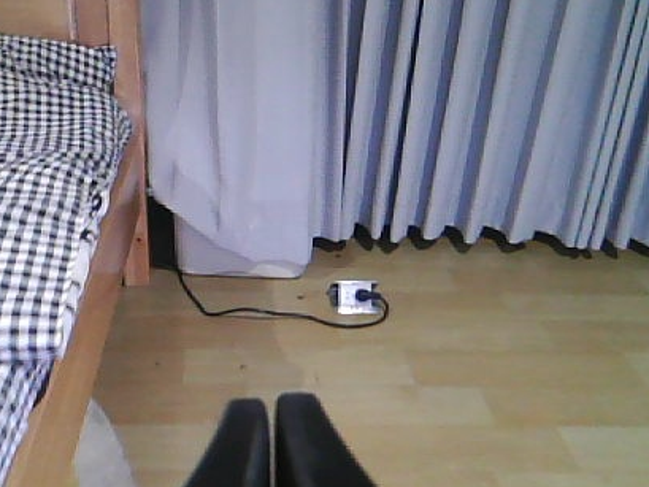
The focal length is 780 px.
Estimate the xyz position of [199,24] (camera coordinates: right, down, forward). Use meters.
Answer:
(-0.280, -0.489, 1.754)

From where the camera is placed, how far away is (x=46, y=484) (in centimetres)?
92.9

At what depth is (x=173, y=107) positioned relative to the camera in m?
1.813

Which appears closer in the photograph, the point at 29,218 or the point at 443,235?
the point at 29,218

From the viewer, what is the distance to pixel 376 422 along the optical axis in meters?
1.549

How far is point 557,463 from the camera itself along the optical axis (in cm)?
149.4

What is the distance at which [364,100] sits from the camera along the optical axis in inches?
77.62

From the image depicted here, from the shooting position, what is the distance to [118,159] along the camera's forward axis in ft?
4.803

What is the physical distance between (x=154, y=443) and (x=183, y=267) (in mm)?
626

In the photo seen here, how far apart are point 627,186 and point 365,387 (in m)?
0.980

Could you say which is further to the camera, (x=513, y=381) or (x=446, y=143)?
(x=446, y=143)

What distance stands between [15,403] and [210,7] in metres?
1.110

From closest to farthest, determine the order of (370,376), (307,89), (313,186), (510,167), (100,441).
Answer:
1. (100,441)
2. (370,376)
3. (307,89)
4. (313,186)
5. (510,167)

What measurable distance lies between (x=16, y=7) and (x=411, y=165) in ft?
3.333

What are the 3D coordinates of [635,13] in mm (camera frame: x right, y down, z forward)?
(732, -544, 1952)

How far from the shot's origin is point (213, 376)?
1.633 meters

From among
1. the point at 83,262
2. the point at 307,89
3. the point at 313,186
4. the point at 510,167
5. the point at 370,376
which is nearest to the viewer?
the point at 83,262

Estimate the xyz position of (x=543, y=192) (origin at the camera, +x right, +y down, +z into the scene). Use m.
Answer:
(0.584, -0.135, 2.176)

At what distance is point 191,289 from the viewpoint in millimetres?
1925

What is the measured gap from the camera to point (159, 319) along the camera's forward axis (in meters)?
1.799

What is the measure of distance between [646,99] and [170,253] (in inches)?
49.68

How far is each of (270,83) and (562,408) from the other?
94.2 cm

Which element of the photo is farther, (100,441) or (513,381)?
(513,381)
